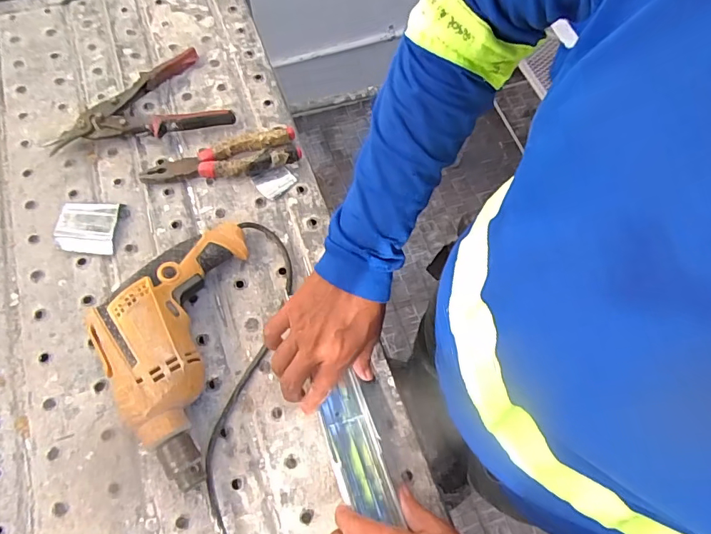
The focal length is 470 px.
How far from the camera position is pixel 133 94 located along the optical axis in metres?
0.617

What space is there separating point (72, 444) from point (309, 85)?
1.404 metres

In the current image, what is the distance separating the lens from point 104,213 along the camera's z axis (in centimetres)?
54.2

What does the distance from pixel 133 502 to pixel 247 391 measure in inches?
5.53

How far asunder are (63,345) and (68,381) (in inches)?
1.58

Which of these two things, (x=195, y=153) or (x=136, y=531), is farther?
(x=195, y=153)

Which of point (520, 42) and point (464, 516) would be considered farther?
point (464, 516)

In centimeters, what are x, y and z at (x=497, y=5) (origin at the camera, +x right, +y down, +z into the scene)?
(9.6, -17.7, 31.5)

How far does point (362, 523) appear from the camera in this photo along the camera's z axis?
1.245 ft

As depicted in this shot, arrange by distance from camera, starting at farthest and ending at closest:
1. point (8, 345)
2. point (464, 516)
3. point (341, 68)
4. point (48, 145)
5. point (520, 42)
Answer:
point (341, 68), point (464, 516), point (48, 145), point (8, 345), point (520, 42)

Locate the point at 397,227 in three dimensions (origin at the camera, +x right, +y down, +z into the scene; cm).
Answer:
(3.5, -3.3, 39.2)

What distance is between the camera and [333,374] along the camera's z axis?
1.393ft

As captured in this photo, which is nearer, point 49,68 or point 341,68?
point 49,68

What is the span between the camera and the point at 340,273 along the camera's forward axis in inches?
16.78

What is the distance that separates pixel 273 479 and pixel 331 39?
4.537 ft

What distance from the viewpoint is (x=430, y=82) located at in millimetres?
354

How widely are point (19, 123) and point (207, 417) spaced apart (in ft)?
1.558

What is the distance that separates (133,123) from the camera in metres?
0.592

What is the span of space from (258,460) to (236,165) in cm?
33.8

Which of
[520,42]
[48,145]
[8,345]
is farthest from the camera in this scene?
[48,145]

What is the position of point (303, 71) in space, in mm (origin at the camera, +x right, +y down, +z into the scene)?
(-170, -645, 1531)

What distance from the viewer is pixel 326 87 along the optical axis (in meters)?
1.630

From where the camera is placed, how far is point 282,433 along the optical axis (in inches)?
18.14
